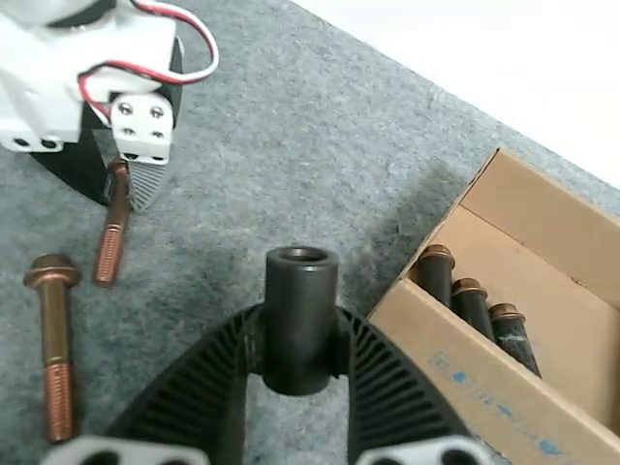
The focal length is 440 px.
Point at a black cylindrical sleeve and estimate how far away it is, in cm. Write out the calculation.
Pixel: (301, 281)
Edge pixels: (299, 395), (303, 245)
Apparent size = sqrt((303 - 299)^2 + (395 - 245)^2) = 150 px
Physical size ≈ 4.0 cm
Distance = focal length * physical size / apparent size = 440 * 4.0 / 150 = 11.7 cm
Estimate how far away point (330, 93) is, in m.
0.341
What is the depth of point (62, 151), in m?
0.182
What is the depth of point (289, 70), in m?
0.343
